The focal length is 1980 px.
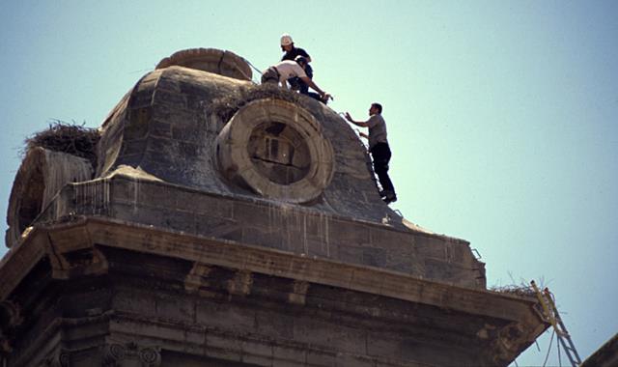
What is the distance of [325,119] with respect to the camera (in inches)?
1329

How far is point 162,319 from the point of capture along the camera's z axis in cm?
2961

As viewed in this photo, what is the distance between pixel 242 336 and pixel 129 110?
4.62m

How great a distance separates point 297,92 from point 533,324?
5.62 meters

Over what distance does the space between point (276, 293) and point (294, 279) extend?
1.13 feet

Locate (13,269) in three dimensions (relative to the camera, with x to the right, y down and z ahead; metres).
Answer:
(-4.54, 1.33, 30.36)

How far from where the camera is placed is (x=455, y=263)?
106ft

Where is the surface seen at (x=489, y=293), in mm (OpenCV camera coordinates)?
(2872, 1748, 31562)

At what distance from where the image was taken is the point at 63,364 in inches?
1143

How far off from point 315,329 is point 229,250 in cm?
205

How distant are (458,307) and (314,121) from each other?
3.94 m

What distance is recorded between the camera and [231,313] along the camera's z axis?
3027cm

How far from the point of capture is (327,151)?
3266 centimetres

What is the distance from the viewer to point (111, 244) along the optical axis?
29266 mm

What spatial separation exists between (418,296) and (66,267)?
18.5 ft

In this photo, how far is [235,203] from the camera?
31.0 metres

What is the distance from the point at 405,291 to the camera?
31109mm

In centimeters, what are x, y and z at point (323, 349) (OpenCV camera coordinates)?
(23, 256, 3062)
